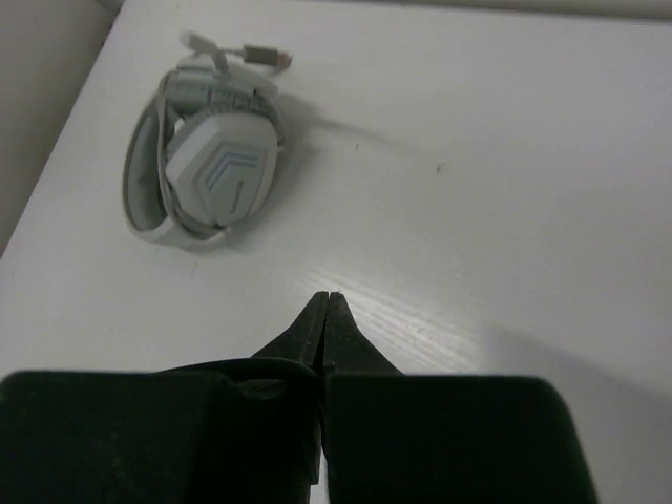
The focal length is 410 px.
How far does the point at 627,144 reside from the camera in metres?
0.279

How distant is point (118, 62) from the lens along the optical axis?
0.583 meters

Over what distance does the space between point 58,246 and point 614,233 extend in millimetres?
625

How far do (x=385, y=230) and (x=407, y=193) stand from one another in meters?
0.035

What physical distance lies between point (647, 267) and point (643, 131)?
0.308ft

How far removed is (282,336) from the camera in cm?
9.7

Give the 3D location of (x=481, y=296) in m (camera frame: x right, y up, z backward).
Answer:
(0.099, -0.035, -0.298)

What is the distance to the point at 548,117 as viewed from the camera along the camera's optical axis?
0.306 meters

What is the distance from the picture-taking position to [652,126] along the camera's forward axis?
275 millimetres

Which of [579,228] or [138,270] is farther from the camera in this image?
[138,270]

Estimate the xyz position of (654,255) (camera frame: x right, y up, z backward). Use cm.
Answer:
(19.6, -0.4, -25.8)

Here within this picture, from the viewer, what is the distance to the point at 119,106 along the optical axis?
1.828ft

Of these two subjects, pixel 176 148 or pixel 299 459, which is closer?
pixel 299 459

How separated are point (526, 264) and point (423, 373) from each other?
0.108 metres

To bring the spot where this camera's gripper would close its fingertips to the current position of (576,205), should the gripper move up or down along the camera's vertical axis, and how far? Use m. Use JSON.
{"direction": "up", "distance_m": 0.049}

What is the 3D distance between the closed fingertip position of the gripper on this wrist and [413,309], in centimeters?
18.1

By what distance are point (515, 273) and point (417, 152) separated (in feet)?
0.419

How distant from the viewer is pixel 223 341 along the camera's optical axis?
0.391m

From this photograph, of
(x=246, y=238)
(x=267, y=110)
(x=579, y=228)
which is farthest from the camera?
(x=246, y=238)

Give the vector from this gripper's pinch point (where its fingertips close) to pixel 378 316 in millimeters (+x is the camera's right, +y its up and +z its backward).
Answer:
(32, -35, -180)

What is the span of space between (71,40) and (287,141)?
0.474m

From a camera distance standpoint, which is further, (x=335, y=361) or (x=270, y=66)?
(x=270, y=66)

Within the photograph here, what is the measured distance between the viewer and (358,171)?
368 mm

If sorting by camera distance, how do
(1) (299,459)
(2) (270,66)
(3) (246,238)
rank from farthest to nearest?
1. (2) (270,66)
2. (3) (246,238)
3. (1) (299,459)

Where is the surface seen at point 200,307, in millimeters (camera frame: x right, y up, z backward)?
(-146, -58, -413)

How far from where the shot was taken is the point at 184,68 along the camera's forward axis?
14.32 inches

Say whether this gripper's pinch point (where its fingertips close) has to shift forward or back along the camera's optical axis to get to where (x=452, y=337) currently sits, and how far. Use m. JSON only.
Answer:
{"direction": "forward", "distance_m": 0.152}
